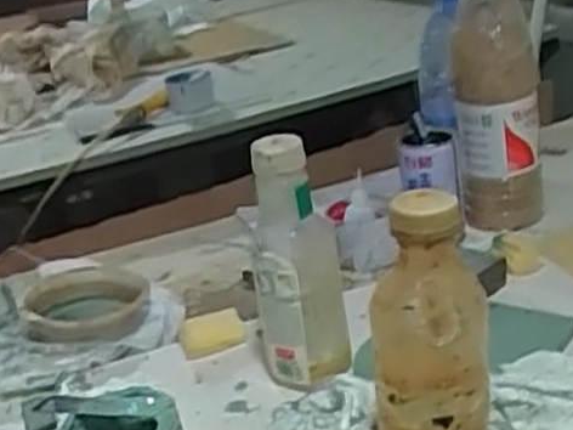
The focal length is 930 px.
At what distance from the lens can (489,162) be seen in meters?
1.01

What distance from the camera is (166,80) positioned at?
167.8 cm

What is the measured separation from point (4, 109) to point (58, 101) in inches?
4.43

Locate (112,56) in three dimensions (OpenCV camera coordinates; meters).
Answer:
(-0.348, -0.317, 1.857)

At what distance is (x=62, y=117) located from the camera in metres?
1.76

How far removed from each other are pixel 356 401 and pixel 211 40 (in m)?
1.70

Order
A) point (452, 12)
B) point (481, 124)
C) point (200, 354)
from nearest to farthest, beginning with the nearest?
point (200, 354)
point (481, 124)
point (452, 12)

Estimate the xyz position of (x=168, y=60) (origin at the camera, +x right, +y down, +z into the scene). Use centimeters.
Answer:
(-27.4, -35.9, 215.3)

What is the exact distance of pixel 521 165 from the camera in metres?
1.03

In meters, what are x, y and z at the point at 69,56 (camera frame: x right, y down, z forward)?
(-0.428, -0.313, 1.834)

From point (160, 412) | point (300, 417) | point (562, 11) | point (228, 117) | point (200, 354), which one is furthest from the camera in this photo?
point (562, 11)

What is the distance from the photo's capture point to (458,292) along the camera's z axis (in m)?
0.55

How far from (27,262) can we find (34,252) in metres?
0.02

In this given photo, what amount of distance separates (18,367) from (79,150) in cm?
69.9

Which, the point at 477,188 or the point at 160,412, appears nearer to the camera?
the point at 160,412

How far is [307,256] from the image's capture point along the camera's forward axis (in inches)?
29.32

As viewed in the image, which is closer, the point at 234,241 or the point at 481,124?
the point at 481,124

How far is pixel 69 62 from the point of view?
6.074 ft

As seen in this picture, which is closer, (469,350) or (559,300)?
(469,350)

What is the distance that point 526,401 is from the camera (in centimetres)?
63.3

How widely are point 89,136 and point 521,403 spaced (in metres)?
1.05

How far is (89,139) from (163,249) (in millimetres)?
458

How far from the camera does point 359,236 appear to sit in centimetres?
95.6
